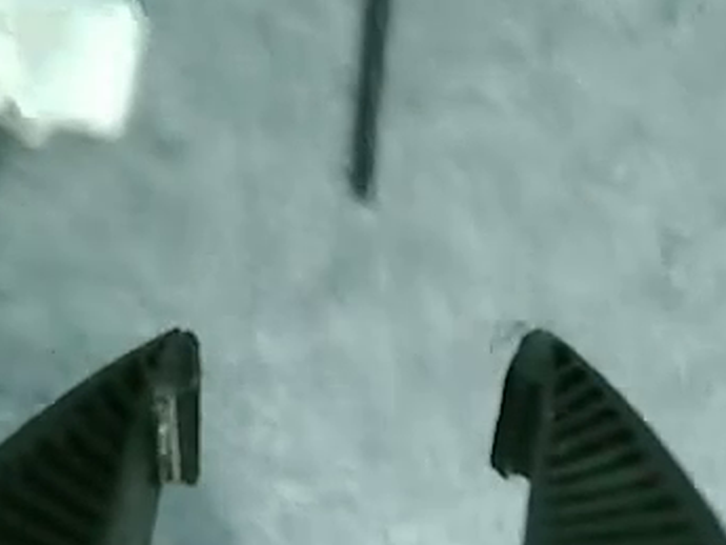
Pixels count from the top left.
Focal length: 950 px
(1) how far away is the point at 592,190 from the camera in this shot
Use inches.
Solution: Somewhere near 9.5in.
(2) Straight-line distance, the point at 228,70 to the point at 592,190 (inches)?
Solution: That's roughly 3.8in.
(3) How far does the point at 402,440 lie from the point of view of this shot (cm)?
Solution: 26.1cm from the camera.
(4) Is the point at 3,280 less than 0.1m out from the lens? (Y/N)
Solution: N
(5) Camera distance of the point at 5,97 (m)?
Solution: The camera is 0.203m from the point at 5,97.
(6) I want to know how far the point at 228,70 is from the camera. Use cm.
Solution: The camera is 22.1cm from the point at 228,70.
